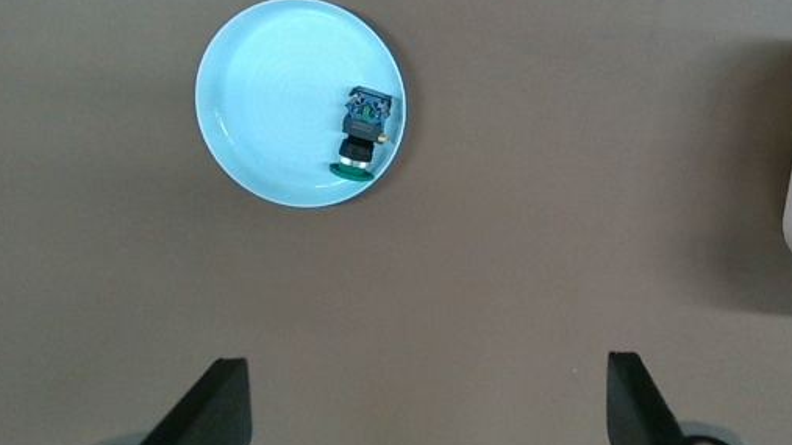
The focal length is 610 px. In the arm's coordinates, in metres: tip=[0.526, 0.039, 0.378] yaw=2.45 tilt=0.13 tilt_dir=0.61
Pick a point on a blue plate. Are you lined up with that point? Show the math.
Blue plate: pixel (263, 97)
Spot straight below the gripper: (473, 112)
Offset right in the picture ~ -0.189 m
Offset up in the picture ~ 0.018 m
Picture right, in the arm's axes = (cos(yaw), sin(yaw)) = (cos(2.45), sin(2.45)) = (-0.770, 0.638)
Picture up, in the arm's axes = (-sin(yaw), cos(yaw)) = (-0.638, -0.770)
Move = offset right * picture right + offset up * picture up = -0.189 * (-0.770, 0.638) + 0.018 * (-0.638, -0.770) = (0.134, -0.134) m
Goal = tip + move = (0.526, 0.039) + (0.134, -0.134) = (0.660, -0.095) m
Distance to move = sqrt(0.134**2 + (-0.134)**2) = 0.190 m
Lined up (within 0.02 m)? 0.190 >= 0.02, so no
